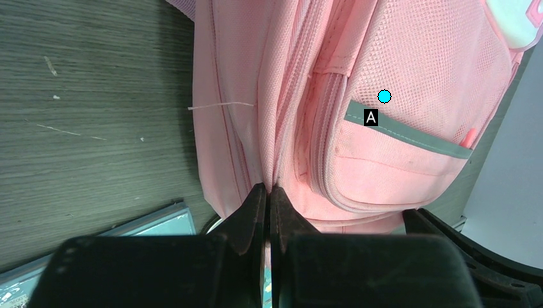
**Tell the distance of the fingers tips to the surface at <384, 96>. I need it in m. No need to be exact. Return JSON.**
{"answer_m": 0.09}

